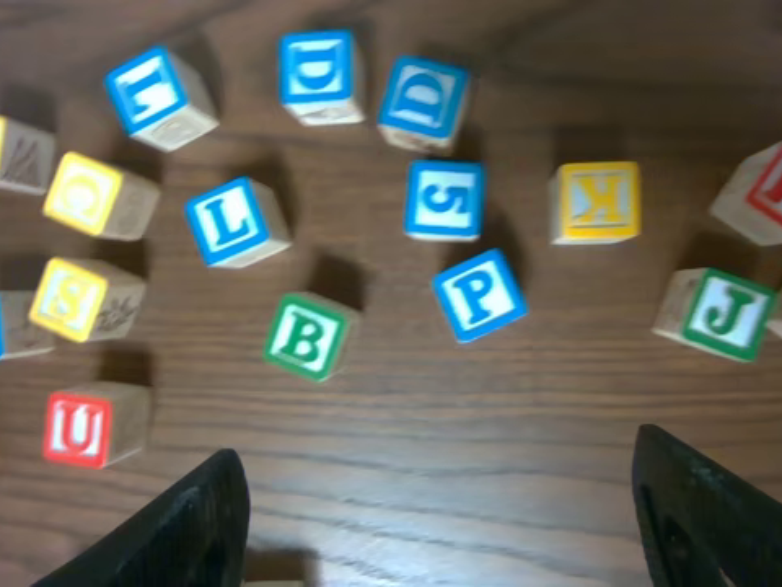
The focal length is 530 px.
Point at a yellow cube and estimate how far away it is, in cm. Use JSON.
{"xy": [100, 201], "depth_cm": 23.2}
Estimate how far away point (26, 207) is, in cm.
26.7
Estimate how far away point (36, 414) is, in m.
0.267
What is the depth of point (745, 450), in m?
0.235
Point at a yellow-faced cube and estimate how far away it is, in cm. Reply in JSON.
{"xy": [597, 211], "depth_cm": 21.2}
